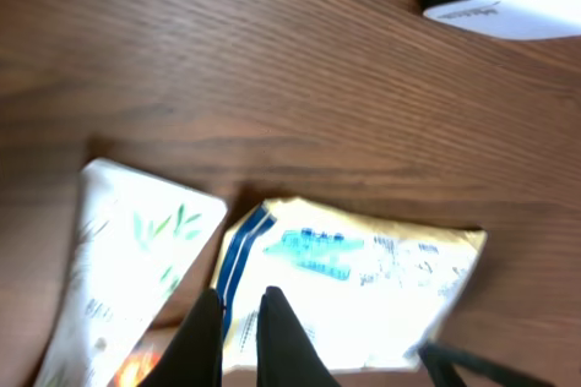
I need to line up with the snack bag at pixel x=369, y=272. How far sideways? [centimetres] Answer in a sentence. I need to move sideways to line up with the snack bag at pixel x=369, y=272, and the move is 9 centimetres right.
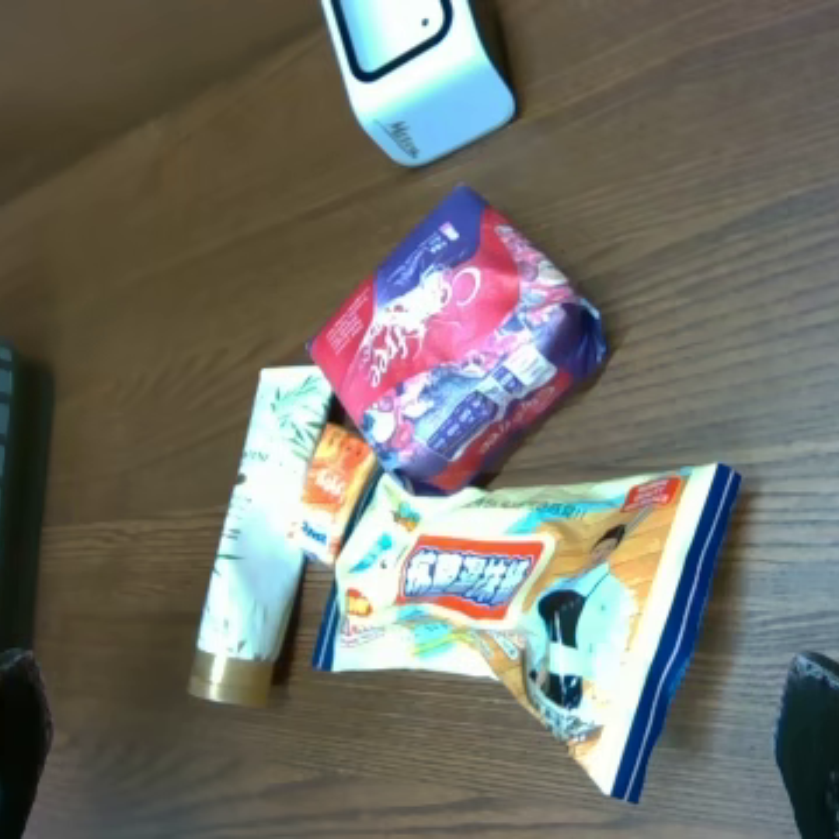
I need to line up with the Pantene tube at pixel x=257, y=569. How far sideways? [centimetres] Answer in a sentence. I need to move sideways to line up with the Pantene tube at pixel x=257, y=569, and the move is 9 centimetres left.
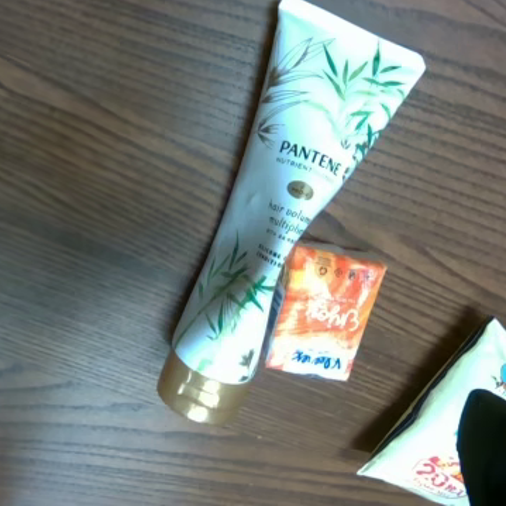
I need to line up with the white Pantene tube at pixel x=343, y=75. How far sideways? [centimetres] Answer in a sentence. I need to move sideways to line up with the white Pantene tube at pixel x=343, y=75, and the move is 6 centimetres right.
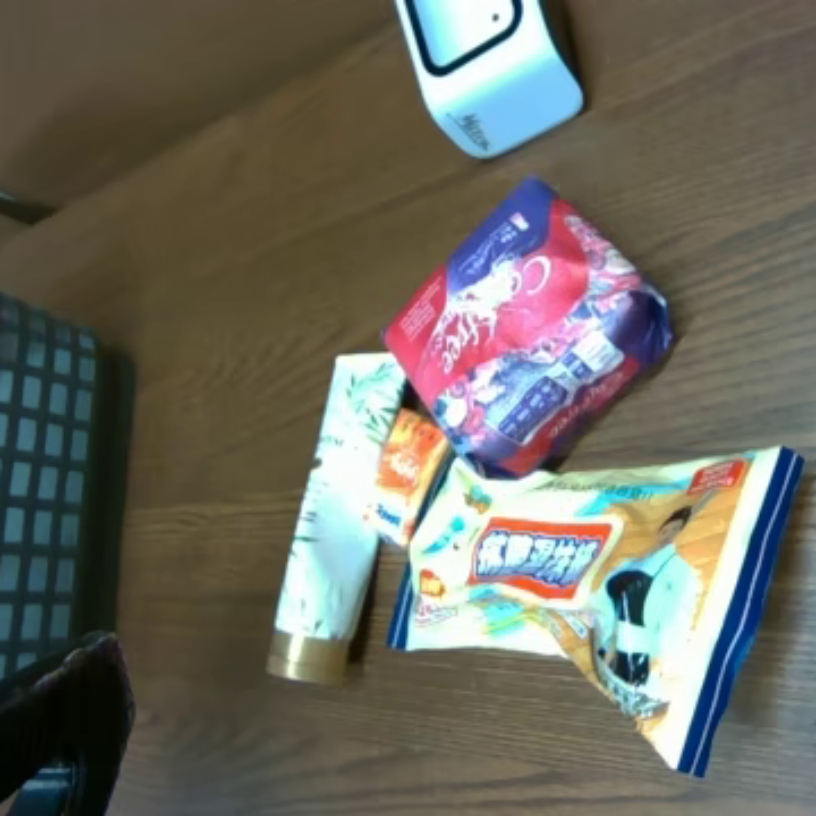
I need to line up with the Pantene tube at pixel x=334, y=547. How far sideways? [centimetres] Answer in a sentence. I need to move sideways to line up with the Pantene tube at pixel x=334, y=547, and the move is 9 centimetres left.
